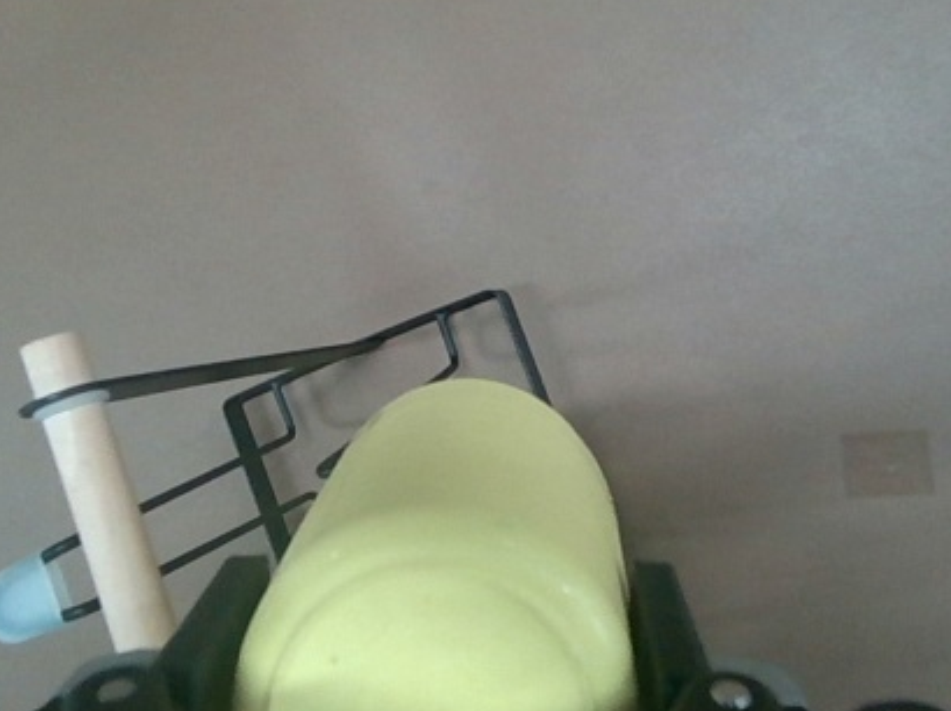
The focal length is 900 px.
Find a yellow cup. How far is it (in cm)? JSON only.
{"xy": [433, 679], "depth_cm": 12.3}
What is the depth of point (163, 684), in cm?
11.5
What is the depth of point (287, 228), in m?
0.381
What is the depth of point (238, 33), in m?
0.388
